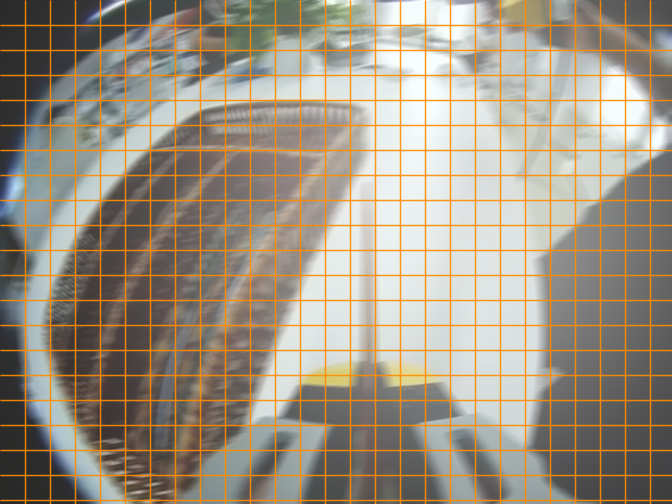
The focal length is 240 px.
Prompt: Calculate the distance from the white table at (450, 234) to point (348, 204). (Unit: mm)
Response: about 85 millimetres

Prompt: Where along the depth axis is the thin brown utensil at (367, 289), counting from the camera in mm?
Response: about 145 millimetres

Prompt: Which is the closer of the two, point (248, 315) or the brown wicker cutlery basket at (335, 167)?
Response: point (248, 315)

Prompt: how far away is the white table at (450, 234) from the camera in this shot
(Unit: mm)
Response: about 169 millimetres

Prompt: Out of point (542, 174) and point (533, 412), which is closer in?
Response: point (533, 412)

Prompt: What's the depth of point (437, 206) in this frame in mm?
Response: about 186 millimetres

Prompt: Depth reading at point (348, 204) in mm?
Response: about 190 millimetres

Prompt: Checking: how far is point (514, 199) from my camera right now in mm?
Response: about 192 millimetres

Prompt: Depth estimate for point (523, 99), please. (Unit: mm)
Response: about 2513 millimetres

